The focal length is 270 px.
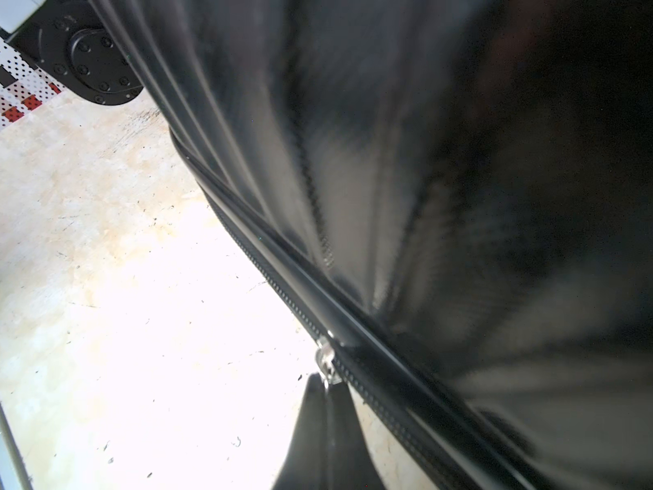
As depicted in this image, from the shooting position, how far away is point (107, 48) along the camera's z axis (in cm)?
18.3

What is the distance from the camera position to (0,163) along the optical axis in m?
0.361

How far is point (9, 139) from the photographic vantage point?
386 millimetres

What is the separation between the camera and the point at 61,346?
0.747 ft

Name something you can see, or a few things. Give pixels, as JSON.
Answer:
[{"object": "track", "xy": [289, 297]}]

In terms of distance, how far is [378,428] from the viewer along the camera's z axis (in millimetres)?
177

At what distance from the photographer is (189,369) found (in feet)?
0.679

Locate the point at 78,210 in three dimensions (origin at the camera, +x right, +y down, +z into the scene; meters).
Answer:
(-0.278, -0.036, 0.300)

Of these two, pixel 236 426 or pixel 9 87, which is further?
pixel 9 87

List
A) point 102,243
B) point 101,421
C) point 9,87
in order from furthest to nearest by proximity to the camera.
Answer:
point 9,87, point 102,243, point 101,421

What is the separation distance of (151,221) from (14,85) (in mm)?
383

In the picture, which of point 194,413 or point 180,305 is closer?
point 194,413

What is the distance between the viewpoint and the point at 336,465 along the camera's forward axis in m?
0.065

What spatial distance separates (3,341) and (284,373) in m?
0.257

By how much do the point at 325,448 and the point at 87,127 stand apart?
50.0 cm

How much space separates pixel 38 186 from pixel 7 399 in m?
0.237

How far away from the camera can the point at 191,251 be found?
0.257 m

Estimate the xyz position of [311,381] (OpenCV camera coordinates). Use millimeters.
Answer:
(-6, 45, 97)
